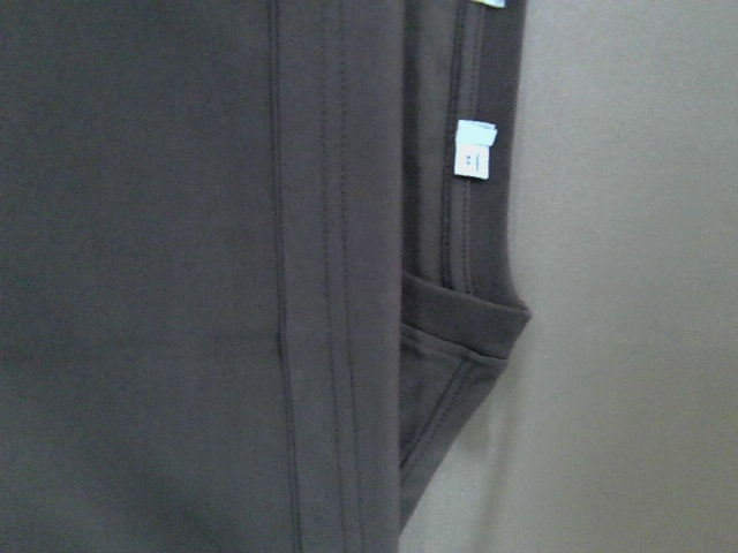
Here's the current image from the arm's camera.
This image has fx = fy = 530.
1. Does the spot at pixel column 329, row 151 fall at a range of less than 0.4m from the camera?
yes
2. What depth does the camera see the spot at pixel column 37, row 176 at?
Close to 0.169m.
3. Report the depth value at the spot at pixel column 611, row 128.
0.190m, roughly.
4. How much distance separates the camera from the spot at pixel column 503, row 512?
It's about 0.192m away.
